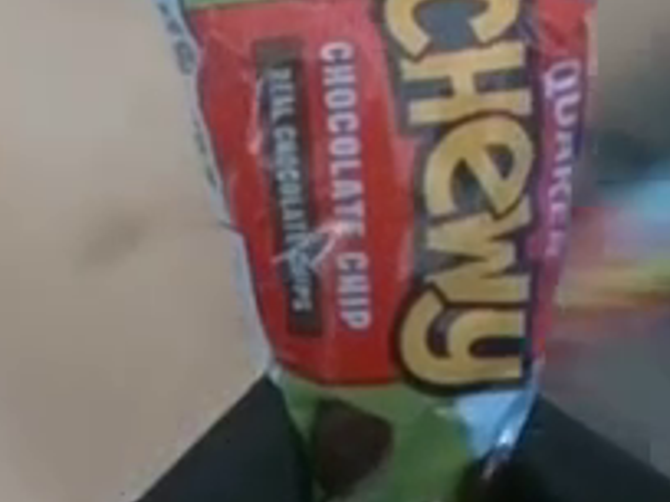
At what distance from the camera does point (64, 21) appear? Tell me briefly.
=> 0.256 metres, roughly.
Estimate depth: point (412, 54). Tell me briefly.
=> 0.084 metres.
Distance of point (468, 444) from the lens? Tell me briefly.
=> Approximately 0.088 metres.
